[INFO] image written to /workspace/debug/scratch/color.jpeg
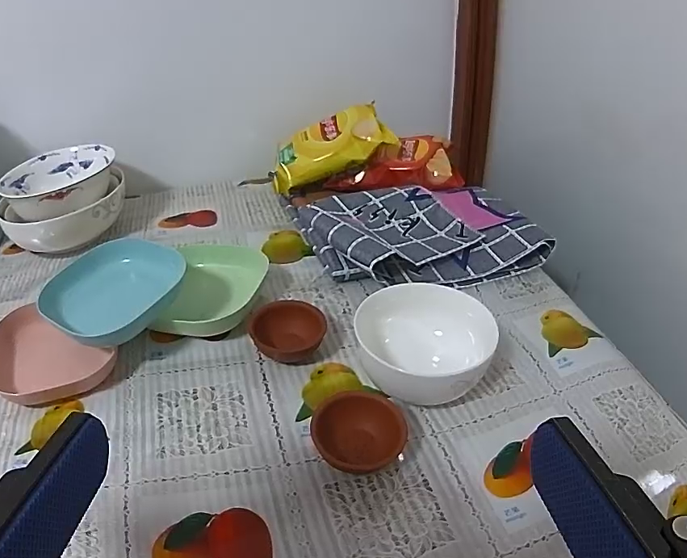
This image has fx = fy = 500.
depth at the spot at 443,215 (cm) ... 61
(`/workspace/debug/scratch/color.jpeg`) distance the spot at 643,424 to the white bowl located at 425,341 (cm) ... 22
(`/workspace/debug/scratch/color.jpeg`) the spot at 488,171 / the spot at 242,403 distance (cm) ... 66
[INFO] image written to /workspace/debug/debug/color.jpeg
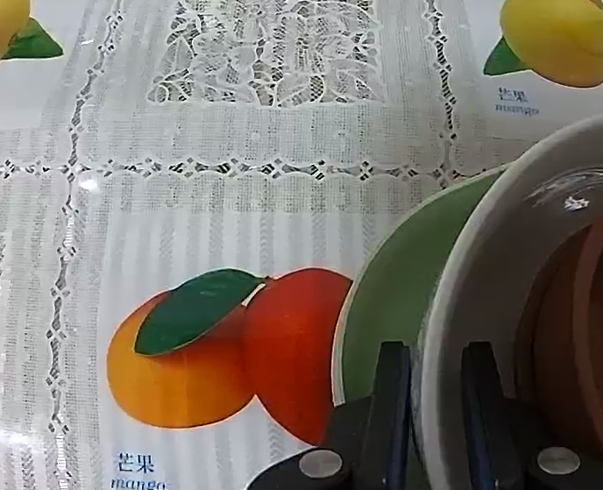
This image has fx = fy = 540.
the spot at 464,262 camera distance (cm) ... 9
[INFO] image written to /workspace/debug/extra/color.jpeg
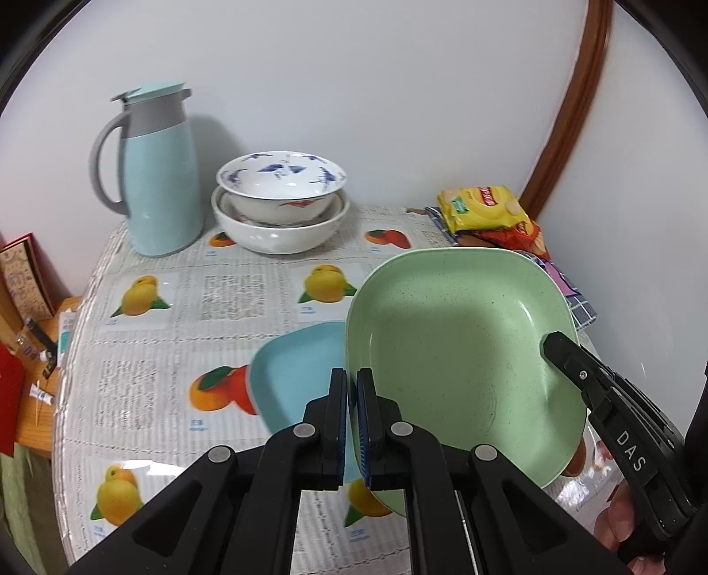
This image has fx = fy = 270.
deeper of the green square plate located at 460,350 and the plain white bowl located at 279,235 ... plain white bowl
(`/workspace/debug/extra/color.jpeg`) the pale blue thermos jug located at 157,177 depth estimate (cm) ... 24
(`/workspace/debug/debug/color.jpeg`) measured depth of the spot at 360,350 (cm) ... 12
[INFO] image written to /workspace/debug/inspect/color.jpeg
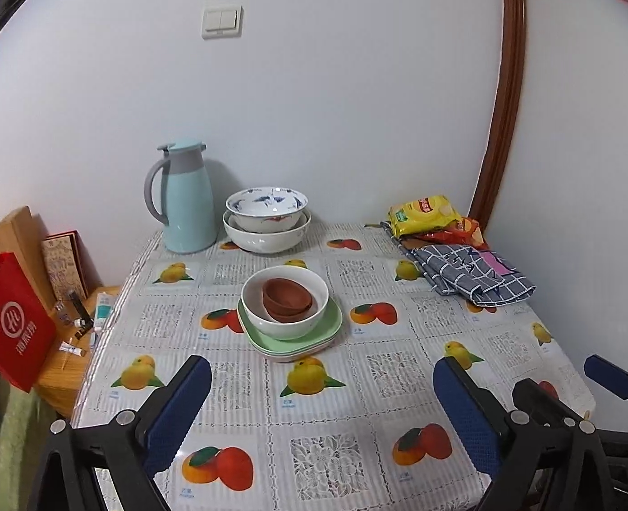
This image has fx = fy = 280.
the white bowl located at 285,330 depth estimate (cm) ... 34
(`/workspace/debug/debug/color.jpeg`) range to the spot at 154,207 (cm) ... 16
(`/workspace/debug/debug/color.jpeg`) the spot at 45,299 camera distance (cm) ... 16
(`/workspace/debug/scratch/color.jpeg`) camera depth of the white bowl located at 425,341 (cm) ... 46
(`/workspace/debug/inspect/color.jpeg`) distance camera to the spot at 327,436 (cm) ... 27
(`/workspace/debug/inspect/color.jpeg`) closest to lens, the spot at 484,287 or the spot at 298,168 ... spot at 484,287
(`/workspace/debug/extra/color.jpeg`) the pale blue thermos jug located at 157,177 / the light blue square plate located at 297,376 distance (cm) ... 29
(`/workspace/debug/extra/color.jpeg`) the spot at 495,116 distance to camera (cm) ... 43
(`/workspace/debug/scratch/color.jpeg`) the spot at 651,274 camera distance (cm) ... 55
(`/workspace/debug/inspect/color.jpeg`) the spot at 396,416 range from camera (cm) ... 30
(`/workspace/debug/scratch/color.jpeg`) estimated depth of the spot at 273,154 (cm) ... 80
